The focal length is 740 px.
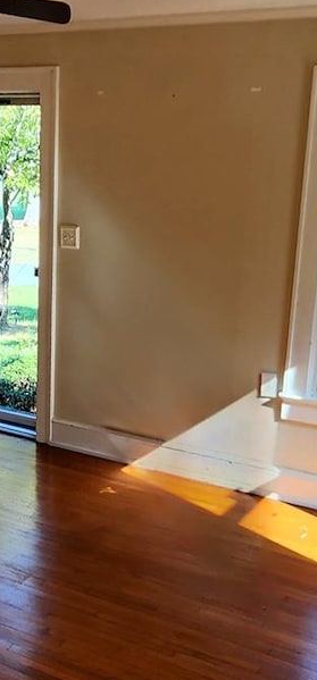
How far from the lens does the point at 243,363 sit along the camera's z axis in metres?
3.99

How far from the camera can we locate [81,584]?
118 inches

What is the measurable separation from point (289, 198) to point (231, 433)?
1.29 meters

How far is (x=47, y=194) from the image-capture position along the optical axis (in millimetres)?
4440

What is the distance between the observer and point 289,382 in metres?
3.88

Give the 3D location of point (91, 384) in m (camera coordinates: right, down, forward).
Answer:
(-0.41, 0.28, 4.49)

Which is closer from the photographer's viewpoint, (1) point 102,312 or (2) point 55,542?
(2) point 55,542

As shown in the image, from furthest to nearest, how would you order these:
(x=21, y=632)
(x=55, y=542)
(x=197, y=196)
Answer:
(x=197, y=196)
(x=55, y=542)
(x=21, y=632)

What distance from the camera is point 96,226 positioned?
14.2ft

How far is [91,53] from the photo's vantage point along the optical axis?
4.22 m

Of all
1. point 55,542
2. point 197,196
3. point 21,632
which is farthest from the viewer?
point 197,196

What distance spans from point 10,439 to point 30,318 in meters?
1.46

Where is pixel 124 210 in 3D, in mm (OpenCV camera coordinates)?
(-194, -723, 4235)

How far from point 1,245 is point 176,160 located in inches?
85.3

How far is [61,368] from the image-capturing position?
457 cm

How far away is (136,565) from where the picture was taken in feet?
10.5

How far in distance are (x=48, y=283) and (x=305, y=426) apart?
177cm

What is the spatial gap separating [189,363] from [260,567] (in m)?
1.29

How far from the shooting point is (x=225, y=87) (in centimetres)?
387

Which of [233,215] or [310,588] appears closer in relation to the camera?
[310,588]

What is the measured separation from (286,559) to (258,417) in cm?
89

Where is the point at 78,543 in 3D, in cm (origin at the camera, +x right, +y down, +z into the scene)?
(-37, 95, 337)
